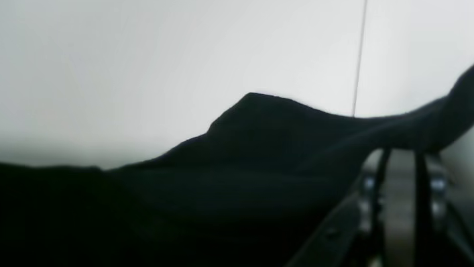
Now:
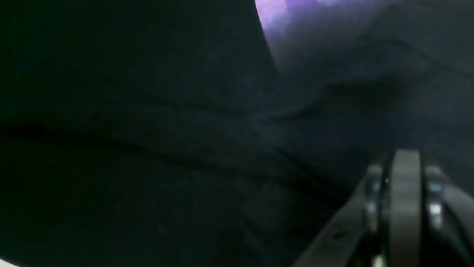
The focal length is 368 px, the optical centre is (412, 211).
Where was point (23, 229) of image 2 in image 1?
out of view
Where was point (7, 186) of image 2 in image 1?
out of view
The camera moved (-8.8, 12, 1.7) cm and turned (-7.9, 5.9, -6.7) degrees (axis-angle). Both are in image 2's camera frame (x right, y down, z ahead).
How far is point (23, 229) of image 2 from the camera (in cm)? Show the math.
Same point in image 1: out of view, so can't triangulate
Depth by eye ≈ 17.3 cm
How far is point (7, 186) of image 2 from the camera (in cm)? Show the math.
Same point in image 1: out of view, so can't triangulate
Depth by eye ≈ 17.4 cm
